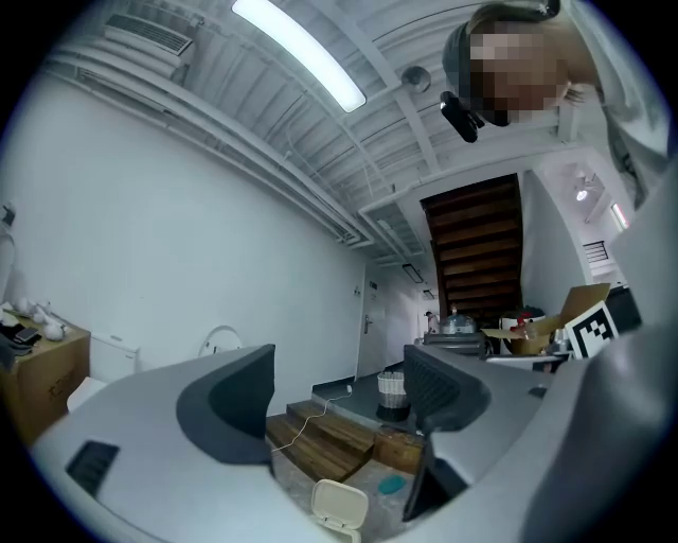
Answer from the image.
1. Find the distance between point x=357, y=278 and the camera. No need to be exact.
2.81 m
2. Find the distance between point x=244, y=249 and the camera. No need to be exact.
1.38 m
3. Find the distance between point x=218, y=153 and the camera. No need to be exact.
1.11 m
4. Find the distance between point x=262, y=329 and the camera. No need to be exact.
1.39 m
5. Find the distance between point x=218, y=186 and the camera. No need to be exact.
1.22 m
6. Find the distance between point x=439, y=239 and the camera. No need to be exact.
2.03 m
